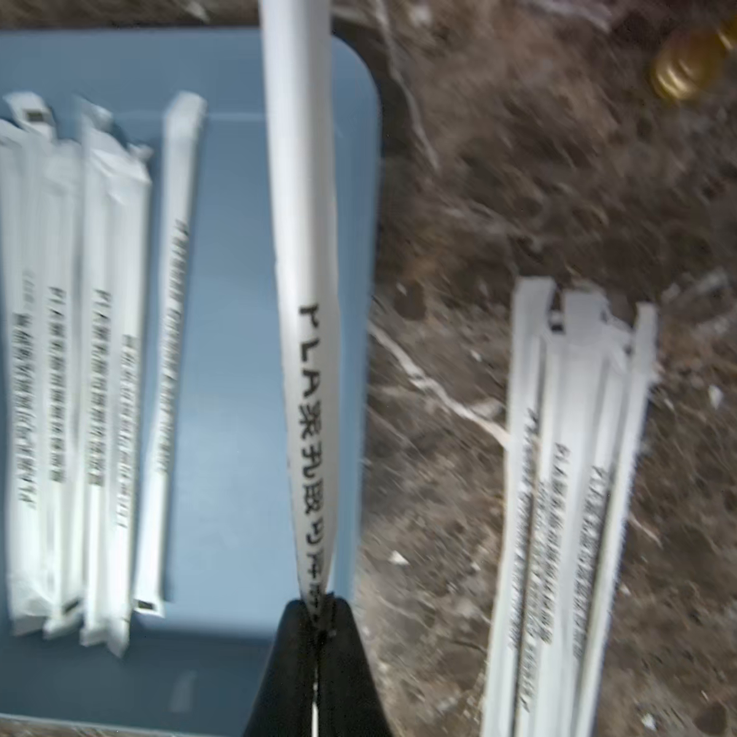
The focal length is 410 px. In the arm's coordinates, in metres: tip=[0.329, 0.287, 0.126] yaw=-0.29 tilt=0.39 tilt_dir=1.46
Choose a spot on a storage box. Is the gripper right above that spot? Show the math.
Storage box: pixel (230, 358)
Where the gripper would land: (330, 469)
Gap right in the picture: about -0.049 m
Gap up in the picture: about 0.050 m
Picture right, in the arm's axes = (cos(yaw), sin(yaw)) = (cos(-0.29), sin(-0.29)) = (0.958, -0.286)
Picture up, in the arm's axes = (-sin(yaw), cos(yaw)) = (0.286, 0.958)
Move = gap right * picture right + gap up * picture up = -0.049 * (0.958, -0.286) + 0.050 * (0.286, 0.958) = (-0.033, 0.062) m
Goal = tip + move = (0.329, 0.287) + (-0.033, 0.062) = (0.296, 0.349) m
Distance to move = sqrt((-0.033)^2 + 0.062^2) = 0.070 m
Lined up (within 0.02 m)? 0.070 >= 0.02, so no
